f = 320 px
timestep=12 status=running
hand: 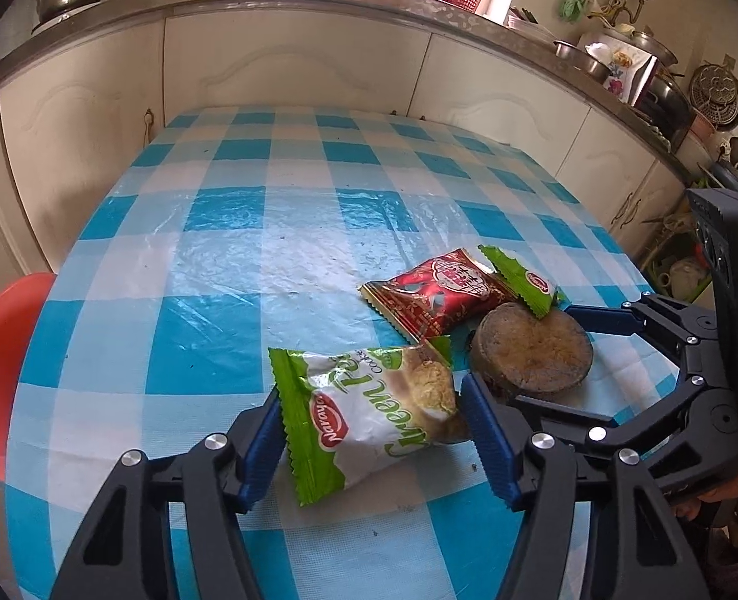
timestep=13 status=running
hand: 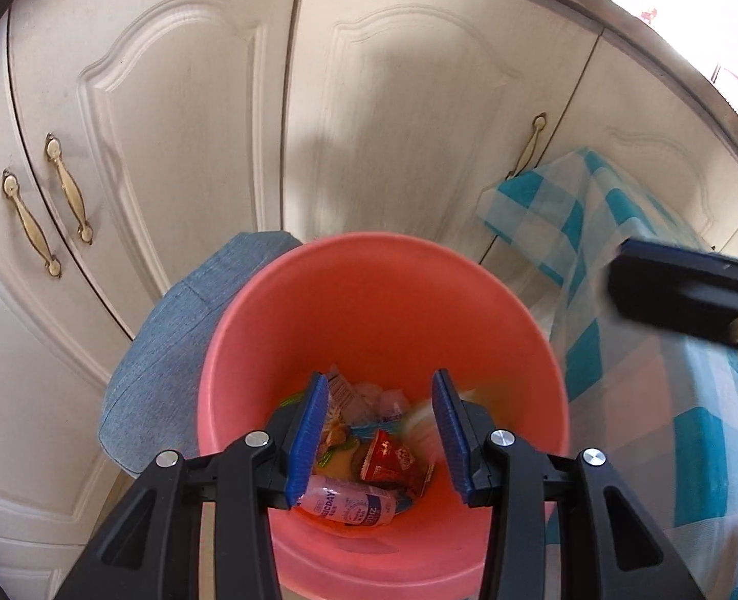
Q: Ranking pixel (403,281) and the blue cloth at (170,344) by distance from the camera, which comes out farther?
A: pixel (403,281)
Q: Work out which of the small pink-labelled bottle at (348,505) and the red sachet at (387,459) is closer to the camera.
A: the small pink-labelled bottle
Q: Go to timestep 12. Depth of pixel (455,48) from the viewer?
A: 37.0 centimetres
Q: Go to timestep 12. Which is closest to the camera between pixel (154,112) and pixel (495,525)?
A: pixel (495,525)
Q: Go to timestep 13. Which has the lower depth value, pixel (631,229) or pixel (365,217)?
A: pixel (631,229)
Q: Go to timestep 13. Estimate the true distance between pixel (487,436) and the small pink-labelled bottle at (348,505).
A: 21.2 centimetres
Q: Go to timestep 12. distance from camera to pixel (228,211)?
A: 20.0 centimetres
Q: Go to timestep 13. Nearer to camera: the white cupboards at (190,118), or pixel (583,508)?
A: pixel (583,508)
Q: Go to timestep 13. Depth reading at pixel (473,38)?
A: 28.4 centimetres
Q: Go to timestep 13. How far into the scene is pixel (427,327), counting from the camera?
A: 25.8 centimetres
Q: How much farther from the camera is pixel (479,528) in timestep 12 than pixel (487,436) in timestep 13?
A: 2.1 centimetres
